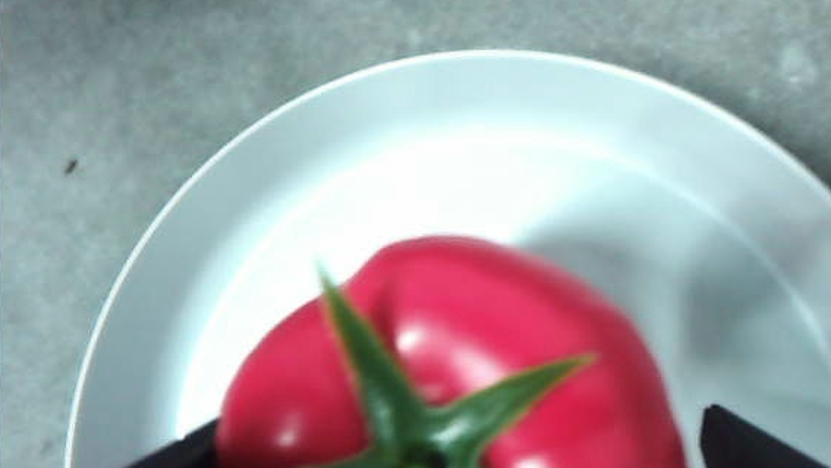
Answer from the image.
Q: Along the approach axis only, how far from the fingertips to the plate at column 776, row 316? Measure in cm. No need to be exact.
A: 2 cm.
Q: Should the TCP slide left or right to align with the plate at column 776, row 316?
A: Right.
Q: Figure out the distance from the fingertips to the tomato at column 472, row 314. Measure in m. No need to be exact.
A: 0.04 m.
